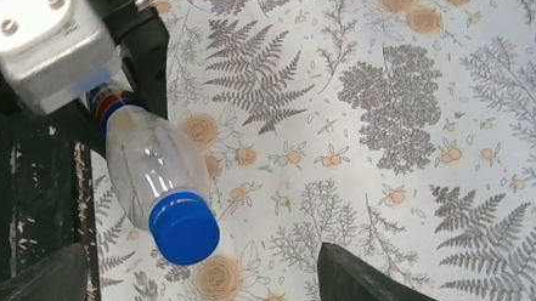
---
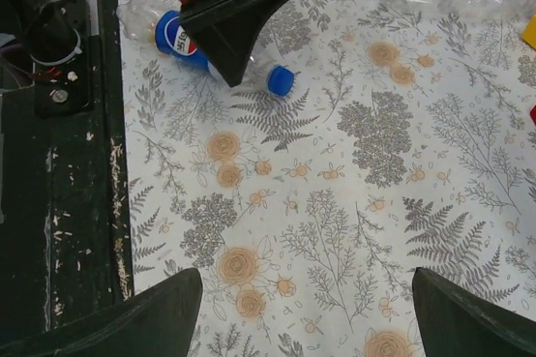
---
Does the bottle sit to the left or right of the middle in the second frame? left
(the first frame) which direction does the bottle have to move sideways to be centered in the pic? right
